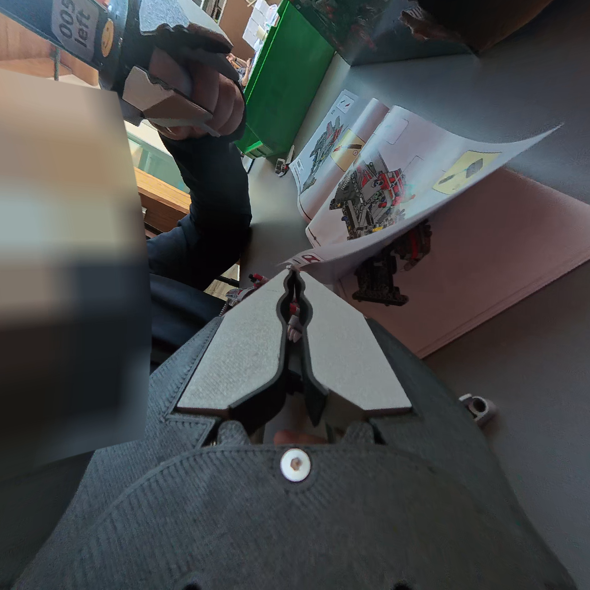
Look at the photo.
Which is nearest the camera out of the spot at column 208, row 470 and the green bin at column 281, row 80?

Going with the spot at column 208, row 470.

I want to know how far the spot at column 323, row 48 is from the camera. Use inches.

About 17.0 inches.

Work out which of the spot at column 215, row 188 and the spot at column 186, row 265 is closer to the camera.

Pretty sure it's the spot at column 215, row 188.

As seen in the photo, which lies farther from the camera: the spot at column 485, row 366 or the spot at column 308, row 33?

The spot at column 308, row 33, by depth.

